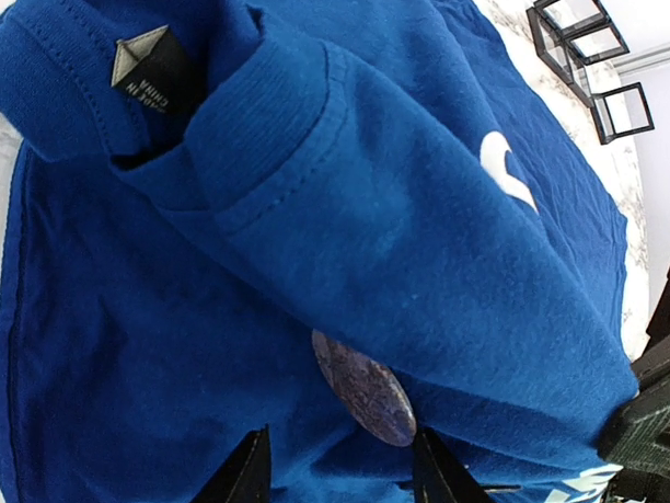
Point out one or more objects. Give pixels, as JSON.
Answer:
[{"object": "brooch", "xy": [365, 388]}]

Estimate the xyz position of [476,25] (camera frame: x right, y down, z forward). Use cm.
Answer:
(10.1, -16.2, 21.8)

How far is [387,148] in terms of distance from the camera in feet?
0.21

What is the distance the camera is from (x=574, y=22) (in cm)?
31.2

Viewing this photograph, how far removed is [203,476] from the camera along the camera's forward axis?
0.368 ft

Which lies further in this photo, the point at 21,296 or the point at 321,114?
the point at 21,296

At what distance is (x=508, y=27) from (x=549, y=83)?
0.07m

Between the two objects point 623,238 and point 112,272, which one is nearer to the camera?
point 112,272

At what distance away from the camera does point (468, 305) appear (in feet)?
0.20

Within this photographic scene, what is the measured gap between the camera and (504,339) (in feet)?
0.20

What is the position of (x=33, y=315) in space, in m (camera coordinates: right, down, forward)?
(-0.094, 0.019, 0.087)

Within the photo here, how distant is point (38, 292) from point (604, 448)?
0.15 m

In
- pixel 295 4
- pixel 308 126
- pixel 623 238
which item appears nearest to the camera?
pixel 308 126

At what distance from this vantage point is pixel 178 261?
0.373 ft

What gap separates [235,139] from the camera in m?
0.06

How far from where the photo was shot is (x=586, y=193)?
31.6 cm

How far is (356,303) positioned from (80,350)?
9.2cm

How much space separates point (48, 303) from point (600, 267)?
44.2cm
